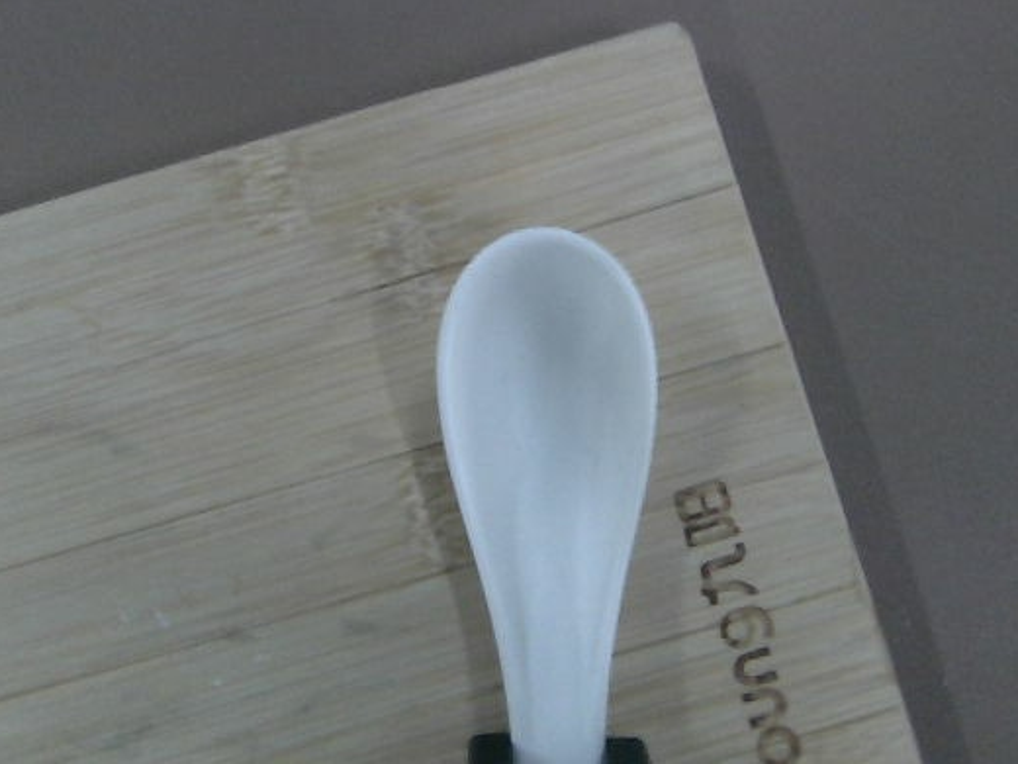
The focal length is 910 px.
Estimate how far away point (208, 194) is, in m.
0.170
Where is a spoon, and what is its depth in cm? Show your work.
Pixel: (547, 390)
Opposite edges: (457, 495), (643, 495)
Span in the image = 643 - 457 = 186 px
Real span ≈ 3.1 cm
Distance = focal length · real span / span in the image = 910 · 3.1 / 186 = 15.2 cm
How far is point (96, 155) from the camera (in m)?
0.187
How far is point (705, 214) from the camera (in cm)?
16.8
